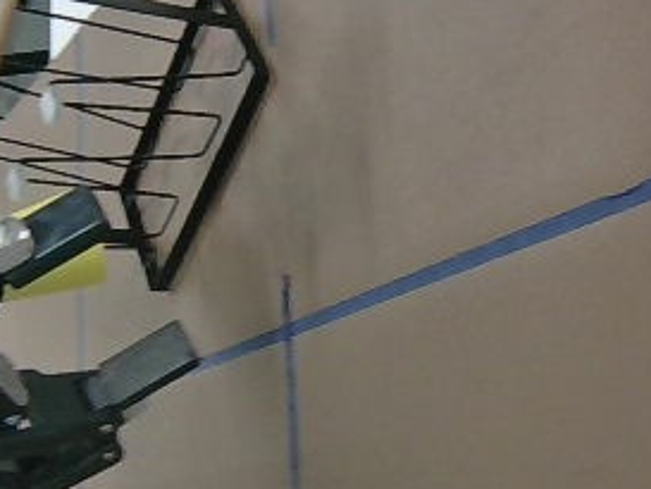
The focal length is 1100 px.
Operator: Can you tell how far the point at (563, 244) is from the camera? In metres, please. Roughly is fine.
Robot: 0.45 m
Operator: the point at (220, 294) vs the point at (542, 20), which is further away
Robot: the point at (220, 294)
Operator: how far is it the point at (249, 134) to the point at (649, 428)
In metres, please. Roughly is fine.
Robot: 0.30 m
Operator: Is the point at (649, 428) more than 0.5 m from where the picture was taken? Return a boolean.
Robot: false
Operator: Which is the far one, the point at (645, 118) or the point at (249, 134)?
Robot: the point at (249, 134)
